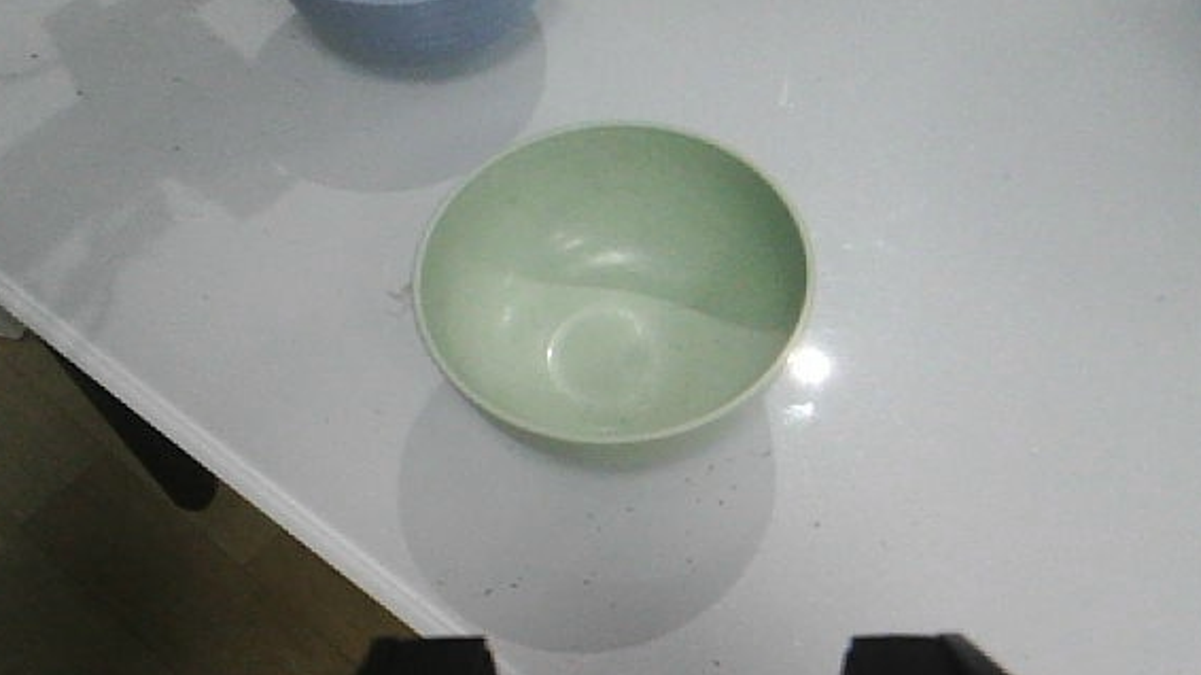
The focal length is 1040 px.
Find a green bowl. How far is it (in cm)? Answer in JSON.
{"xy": [616, 277], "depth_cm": 40.2}
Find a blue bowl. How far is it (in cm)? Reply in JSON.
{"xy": [393, 7], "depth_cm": 41.7}
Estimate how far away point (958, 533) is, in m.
0.364
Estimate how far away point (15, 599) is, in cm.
115.0
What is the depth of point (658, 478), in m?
0.375
